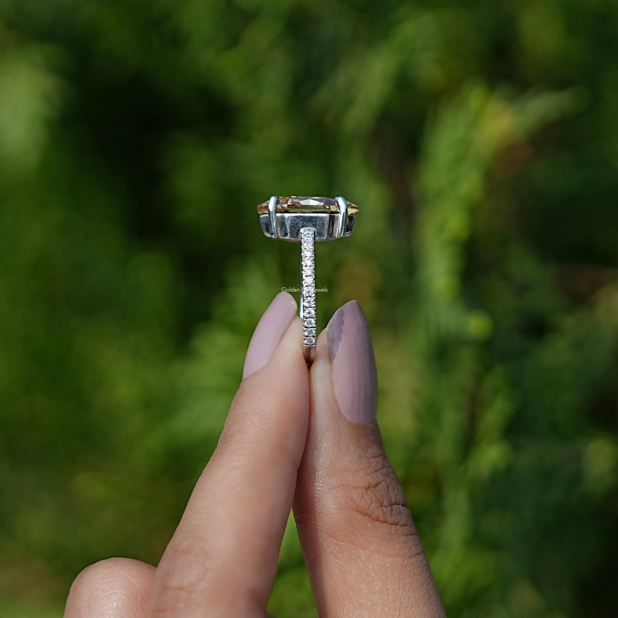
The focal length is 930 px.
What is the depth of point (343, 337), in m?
0.134
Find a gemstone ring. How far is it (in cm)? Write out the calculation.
Location: (307, 232)
Edge pixels: (306, 198), (309, 363)
Size in pixels = sqrt((309 - 306)^2 + (363 - 198)^2) = 165 px
Physical size ≈ 2.4 cm
Depth = focal length * physical size / size in pixels = 930 * 2.4 / 165 = 13.5 cm
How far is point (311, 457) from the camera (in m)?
0.132
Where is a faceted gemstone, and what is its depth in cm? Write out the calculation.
Location: (307, 205)
Edge pixels: (259, 205), (358, 206)
Size in pixels = sqrt((358 - 259)^2 + (206 - 205)^2) = 99 px
Physical size ≈ 1.4 cm
Depth = focal length * physical size / size in pixels = 930 * 1.4 / 99 = 13.2 cm
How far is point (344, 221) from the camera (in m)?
0.135
